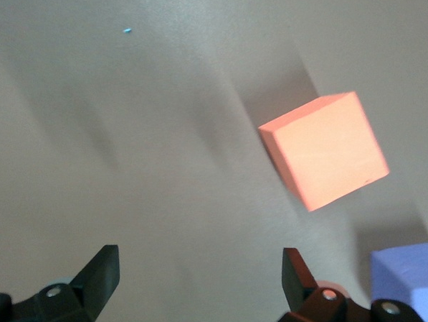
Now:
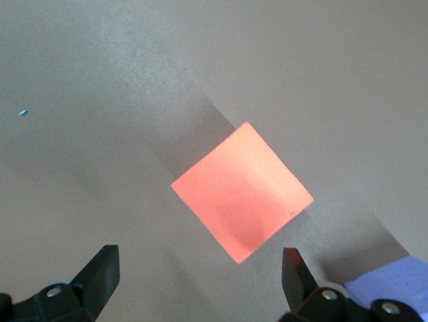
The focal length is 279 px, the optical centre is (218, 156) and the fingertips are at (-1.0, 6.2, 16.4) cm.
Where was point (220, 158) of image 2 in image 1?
[321, 117]
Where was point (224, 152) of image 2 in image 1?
[326, 112]
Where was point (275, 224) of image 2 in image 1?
[349, 187]
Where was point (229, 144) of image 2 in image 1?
[332, 107]
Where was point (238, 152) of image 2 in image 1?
[338, 116]
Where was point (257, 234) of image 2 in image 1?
[331, 191]
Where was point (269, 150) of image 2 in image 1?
[366, 121]
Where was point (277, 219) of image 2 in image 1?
[352, 183]
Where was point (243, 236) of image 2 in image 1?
[320, 189]
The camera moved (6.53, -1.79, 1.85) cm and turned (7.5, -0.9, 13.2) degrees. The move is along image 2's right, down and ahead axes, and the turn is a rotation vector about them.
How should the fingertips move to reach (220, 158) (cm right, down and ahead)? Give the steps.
In image 1: (321, 117)
Lens distortion: small
With the camera's turn undone = (321, 117) rotated by (-7.5, 0.9, -13.2) degrees = (317, 131)
Disparity in x = 317 - 220 = 97 px
Pixels from centre = 317 - 218 = 99 px
Depth = (focal length * move right - pixels from centre * move ahead) / disparity = (279 * 6.53 - 99 * 1.85) / 97 = (1821.87 - 183.15) / 97 = 1638.72 / 97 = 16.9 cm
Right of the camera = (x - centre x) * depth / focal length = (220 - 218) * 16.9 / 279 = 0.1 cm
Down from the camera = (y - centre y) * depth / focal length = (158 - 156) * 16.9 / 279 = 0.1 cm
From the fingertips = (right, down, depth) - fingertips = (0.1, 0.1, 16.9) - (-1.0, 6.2, 16.4) = (1.1, -6.1, 0.5) cm
Between the fingers? no
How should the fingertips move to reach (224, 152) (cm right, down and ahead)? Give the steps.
In image 1: (326, 112)
Lens distortion: small
With the camera's turn undone = (326, 112) rotated by (-7.5, 0.9, -13.2) degrees = (320, 125)
Disparity in x = 320 - 224 = 96 px
Pixels from centre = 320 - 218 = 102 px
Depth = (focal length * move right - pixels from centre * move ahead) / disparity = (279 * 6.53 - 102 * 1.85) / 96 = (1821.87 - 188.7) / 96 = 1633.17 / 96 = 17.0 cm
Right of the camera = (x - centre x) * depth / focal length = (224 - 218) * 17.0 / 279 = 0.4 cm
Down from the camera = (y - centre y) * depth / focal length = (152 - 156) * 17.0 / 279 = -0.2 cm
From the fingertips = (right, down, depth) - fingertips = (0.4, -0.2, 17.0) - (-1.0, 6.2, 16.4) = (1.4, -6.4, 0.6) cm
Between the fingers? no
